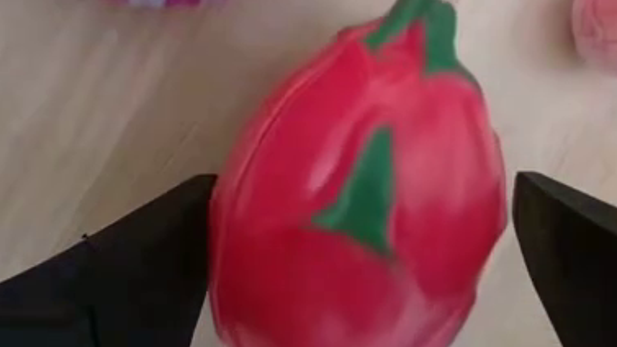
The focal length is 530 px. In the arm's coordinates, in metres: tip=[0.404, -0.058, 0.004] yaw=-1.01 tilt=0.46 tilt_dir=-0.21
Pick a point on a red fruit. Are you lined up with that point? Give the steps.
Red fruit: pixel (360, 208)
Where the gripper would land: (364, 195)
Gap right in the image ≈ -0.012 m
Gap up in the image ≈ 0.004 m
Image right, in the arm's axes = (cos(yaw), sin(yaw)) = (cos(-1.01), sin(-1.01)) = (0.532, -0.847)
Image up, in the arm's axes = (-sin(yaw), cos(yaw)) = (0.847, 0.532)
Move = gap right × image right + gap up × image up = -0.012 × (0.532, -0.847) + 0.004 × (0.847, 0.532) = (-0.003, 0.012) m
Target = tip + move = (0.404, -0.058) + (-0.003, 0.012) = (0.401, -0.046) m
Distance to move = √((-0.003)² + 0.012²) = 0.012 m
Lined up (within 0.02 m)? 0.012 < 0.02, so yes
